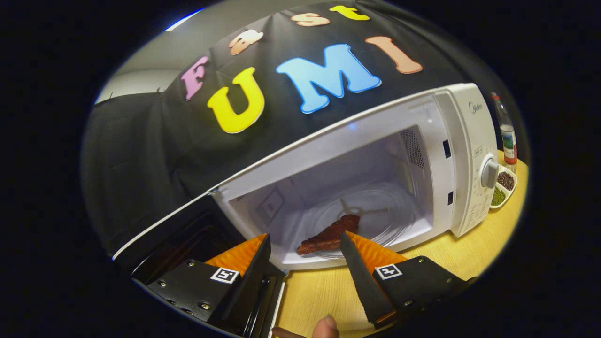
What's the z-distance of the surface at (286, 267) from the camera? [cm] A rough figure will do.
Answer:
24 centimetres
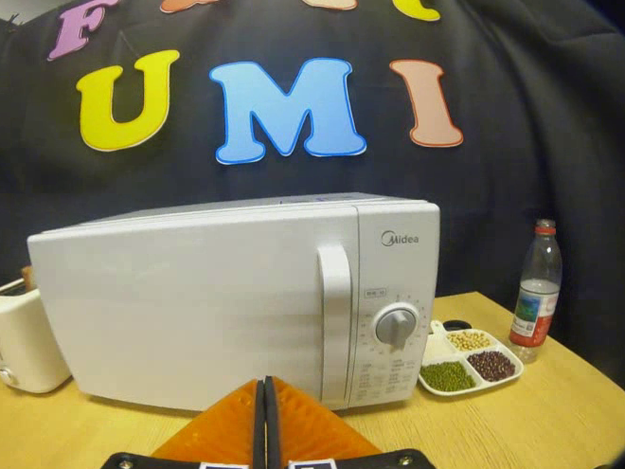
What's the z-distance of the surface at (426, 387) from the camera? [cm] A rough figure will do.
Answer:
29 centimetres
